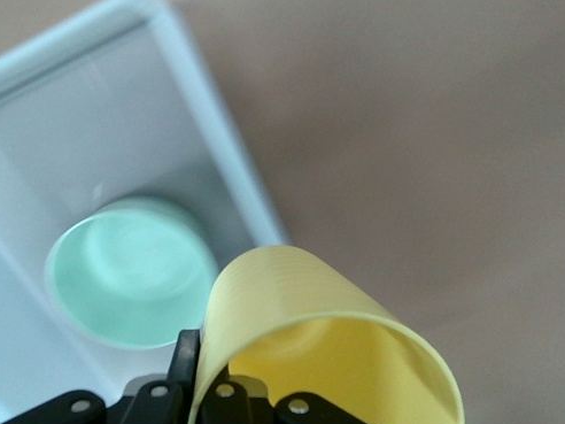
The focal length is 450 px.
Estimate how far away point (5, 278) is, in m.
0.365
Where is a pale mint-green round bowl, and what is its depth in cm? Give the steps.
Pixel: (132, 270)
Opposite edges: (71, 321), (200, 230)
Span in pixels = sqrt((200 - 71)^2 + (321 - 230)^2) = 158 px
True span ≈ 12.4 cm
Distance = focal length * true span / span in pixels = 450 * 12.4 / 158 = 35.3 cm
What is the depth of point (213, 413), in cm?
10.8
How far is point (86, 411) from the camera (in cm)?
10.6
